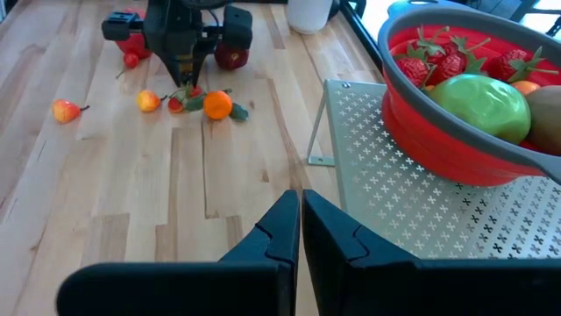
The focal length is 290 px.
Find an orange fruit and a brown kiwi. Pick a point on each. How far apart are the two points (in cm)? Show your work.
Orange fruit: at (216, 102), depth ≈ 42.5 cm
Brown kiwi: at (544, 99), depth ≈ 21.9 cm
Gap in the image plane ≈ 30.0 cm
Depth gap = 42.5 − 21.9 = 20.6 cm
Total distance = √(gap in the image plane² + depth gap²) = √(30.0² + 20.6²) = 36.4 cm
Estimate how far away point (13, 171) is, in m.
0.354
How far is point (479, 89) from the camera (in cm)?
21.2
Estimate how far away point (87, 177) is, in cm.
36.1
